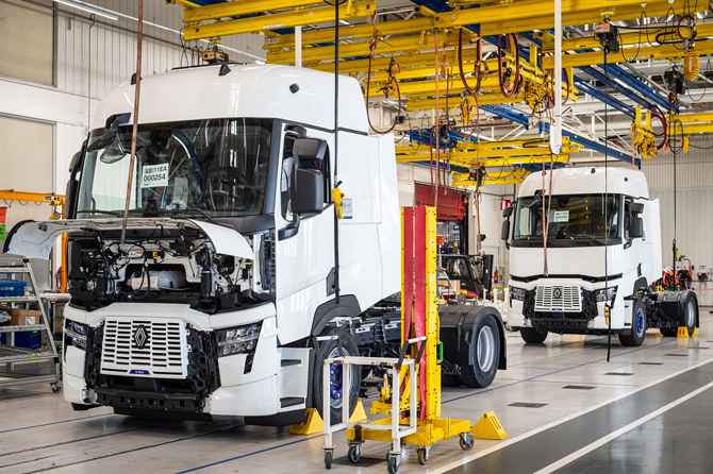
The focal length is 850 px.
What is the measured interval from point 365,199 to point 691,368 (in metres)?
6.77

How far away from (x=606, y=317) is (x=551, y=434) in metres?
6.61

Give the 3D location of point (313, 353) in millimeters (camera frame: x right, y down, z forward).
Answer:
(-345, 932, 6832)

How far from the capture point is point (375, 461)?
6.06 metres

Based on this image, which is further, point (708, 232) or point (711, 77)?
point (708, 232)

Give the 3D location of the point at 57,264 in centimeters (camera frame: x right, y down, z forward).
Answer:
(-554, 50, 1584)

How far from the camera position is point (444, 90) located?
54.6 feet

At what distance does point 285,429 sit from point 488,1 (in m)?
6.36

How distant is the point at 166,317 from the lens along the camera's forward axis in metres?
6.48

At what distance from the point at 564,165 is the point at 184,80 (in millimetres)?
23192

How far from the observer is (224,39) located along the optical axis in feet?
59.5

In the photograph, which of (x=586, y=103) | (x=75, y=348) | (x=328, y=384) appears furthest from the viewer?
(x=586, y=103)

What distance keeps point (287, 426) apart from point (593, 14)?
6.87m

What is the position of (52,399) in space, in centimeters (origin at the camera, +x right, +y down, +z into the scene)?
(-338, 180, 949)

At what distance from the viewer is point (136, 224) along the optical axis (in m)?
6.32

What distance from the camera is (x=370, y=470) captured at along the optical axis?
580cm

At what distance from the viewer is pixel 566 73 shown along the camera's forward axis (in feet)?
47.3

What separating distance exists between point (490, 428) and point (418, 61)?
8.77 m

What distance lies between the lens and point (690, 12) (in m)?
11.0

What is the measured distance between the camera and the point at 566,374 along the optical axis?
11.4 meters

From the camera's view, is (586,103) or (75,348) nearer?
(75,348)

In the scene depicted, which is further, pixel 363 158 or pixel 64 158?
pixel 64 158

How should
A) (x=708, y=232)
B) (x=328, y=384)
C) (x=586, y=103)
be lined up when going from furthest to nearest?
(x=708, y=232), (x=586, y=103), (x=328, y=384)
